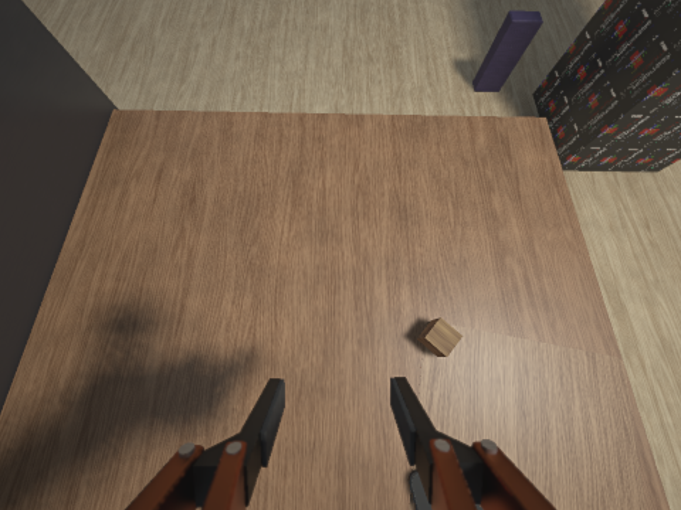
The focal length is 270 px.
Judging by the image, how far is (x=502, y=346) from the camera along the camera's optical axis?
1.086 feet

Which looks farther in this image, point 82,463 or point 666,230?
point 666,230

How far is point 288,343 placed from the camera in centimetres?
32.6

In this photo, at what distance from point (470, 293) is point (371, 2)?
190.7 cm

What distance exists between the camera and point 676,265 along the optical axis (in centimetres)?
103.1

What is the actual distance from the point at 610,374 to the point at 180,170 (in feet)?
2.106

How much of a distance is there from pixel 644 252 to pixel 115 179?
1656mm

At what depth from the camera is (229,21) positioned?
1.460 metres

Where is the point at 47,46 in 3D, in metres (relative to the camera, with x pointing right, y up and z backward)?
(-0.382, 0.272, -0.348)

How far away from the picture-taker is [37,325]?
0.325m

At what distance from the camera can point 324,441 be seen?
291 mm

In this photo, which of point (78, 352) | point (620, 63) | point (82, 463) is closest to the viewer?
point (82, 463)

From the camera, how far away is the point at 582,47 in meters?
1.059

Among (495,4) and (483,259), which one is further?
(495,4)

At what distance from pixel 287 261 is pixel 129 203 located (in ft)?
0.826

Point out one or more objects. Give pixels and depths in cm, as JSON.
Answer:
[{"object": "block", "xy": [440, 337], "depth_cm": 30.2}]

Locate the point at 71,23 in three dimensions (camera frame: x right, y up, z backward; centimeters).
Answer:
(-143.4, 123.3, -142.8)

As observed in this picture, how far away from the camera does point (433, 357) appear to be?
1.063 ft
